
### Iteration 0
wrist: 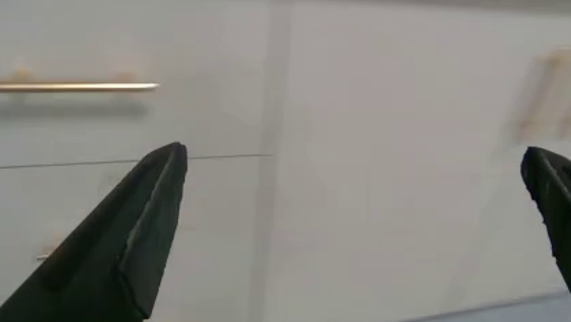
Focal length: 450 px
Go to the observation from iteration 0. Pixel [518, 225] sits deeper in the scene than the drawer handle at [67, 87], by 38.7 cm.

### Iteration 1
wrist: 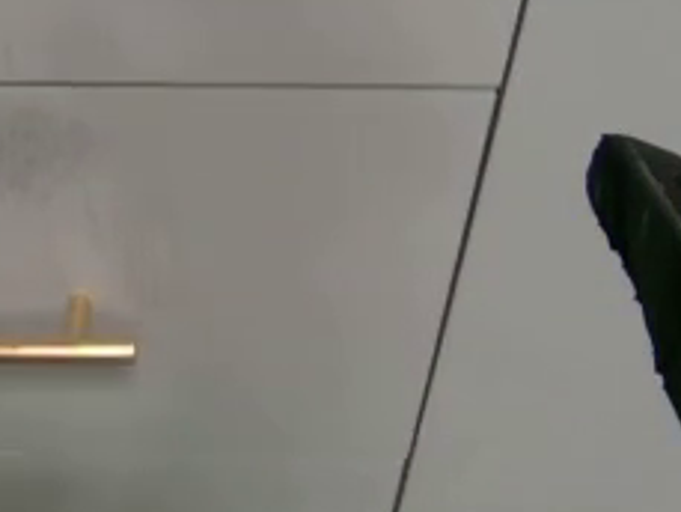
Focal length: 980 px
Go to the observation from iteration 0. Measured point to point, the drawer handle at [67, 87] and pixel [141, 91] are 7.0 cm apart.
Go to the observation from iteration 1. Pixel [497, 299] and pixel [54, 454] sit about 23.9 cm from each other.

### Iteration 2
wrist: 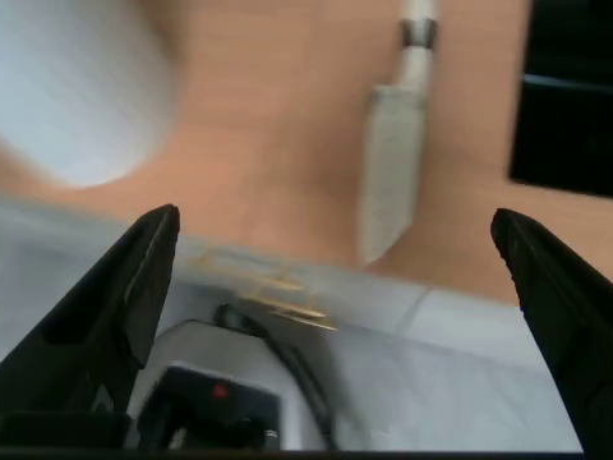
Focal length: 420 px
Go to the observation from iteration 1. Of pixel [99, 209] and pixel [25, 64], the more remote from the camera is pixel [99, 209].

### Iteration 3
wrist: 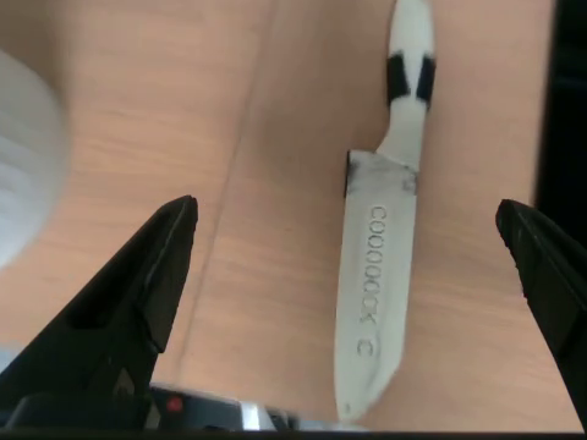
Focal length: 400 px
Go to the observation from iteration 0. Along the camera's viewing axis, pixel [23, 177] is 53.6 cm out.

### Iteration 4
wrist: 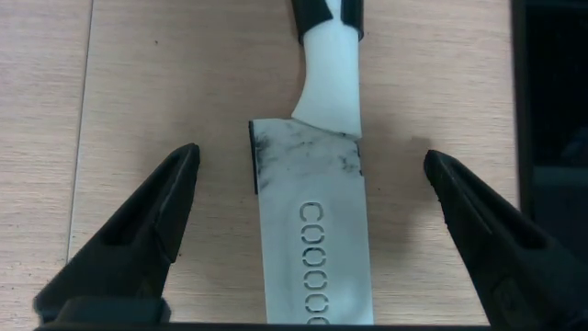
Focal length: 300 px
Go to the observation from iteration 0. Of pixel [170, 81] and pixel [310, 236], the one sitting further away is pixel [310, 236].
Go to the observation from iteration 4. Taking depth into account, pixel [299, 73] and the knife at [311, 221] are 6.6 cm apart.
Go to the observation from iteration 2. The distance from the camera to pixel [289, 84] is 38.6 cm.
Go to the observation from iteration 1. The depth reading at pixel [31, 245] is 38.5 cm.
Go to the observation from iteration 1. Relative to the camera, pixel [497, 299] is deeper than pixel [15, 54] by 13.2 cm.
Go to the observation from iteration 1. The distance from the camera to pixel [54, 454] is 49.8 cm.
